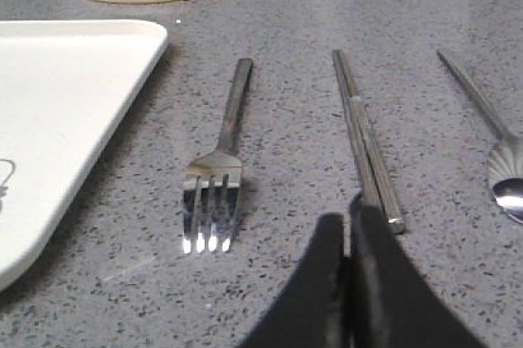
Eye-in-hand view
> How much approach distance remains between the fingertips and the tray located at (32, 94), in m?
0.240 m forward.
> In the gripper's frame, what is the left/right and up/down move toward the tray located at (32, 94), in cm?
Go 18.1 cm left and 6.2 cm down.
